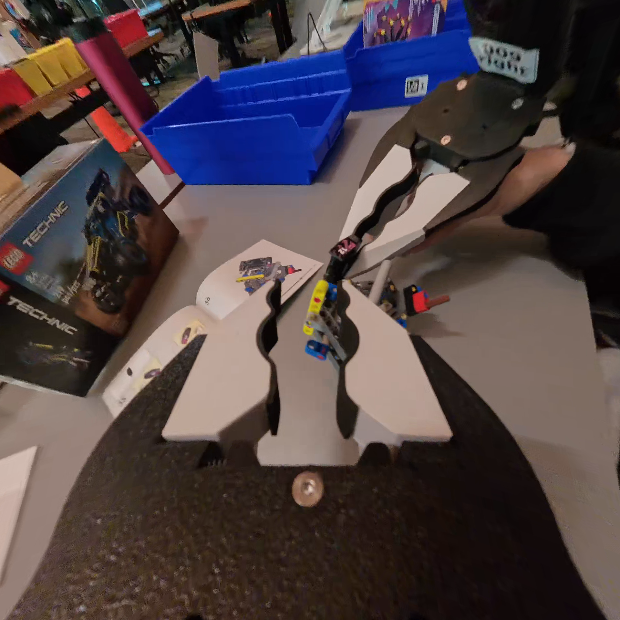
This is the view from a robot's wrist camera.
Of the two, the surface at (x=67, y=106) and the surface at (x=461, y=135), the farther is the surface at (x=67, y=106).
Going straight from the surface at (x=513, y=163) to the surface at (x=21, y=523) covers 470 mm.
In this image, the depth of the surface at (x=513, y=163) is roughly 162 mm.
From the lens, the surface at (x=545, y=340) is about 212 mm away.
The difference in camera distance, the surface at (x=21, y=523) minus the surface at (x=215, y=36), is -2363 mm.
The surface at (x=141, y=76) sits 1564 mm from the camera.
